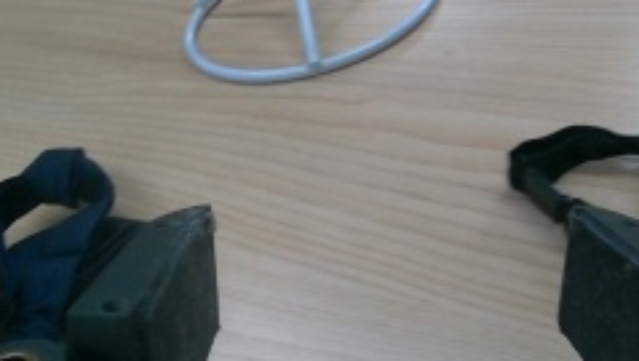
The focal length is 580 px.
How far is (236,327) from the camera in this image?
177mm

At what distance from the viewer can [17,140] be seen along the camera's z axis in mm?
292

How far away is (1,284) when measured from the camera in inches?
7.36

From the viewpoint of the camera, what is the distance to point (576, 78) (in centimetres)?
21.9

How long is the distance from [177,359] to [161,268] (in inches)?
0.50

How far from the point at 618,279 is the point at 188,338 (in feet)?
0.207

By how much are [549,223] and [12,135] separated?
0.257m

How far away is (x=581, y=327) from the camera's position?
9.3 centimetres

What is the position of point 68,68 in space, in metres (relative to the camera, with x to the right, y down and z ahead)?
(-0.140, -0.062, 0.334)

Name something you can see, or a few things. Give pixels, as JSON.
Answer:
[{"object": "navy tie", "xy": [20, 228]}]

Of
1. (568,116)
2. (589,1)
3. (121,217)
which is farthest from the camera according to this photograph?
(589,1)

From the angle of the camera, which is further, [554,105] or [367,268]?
[554,105]

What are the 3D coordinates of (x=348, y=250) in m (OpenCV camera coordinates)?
(0.010, 0.023, 0.188)

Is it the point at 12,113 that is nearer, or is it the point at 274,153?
the point at 274,153

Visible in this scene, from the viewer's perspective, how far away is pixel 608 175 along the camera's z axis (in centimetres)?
18.2

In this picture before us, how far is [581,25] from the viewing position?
0.244 meters

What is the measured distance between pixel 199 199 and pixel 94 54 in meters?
0.160

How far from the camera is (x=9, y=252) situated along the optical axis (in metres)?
0.202
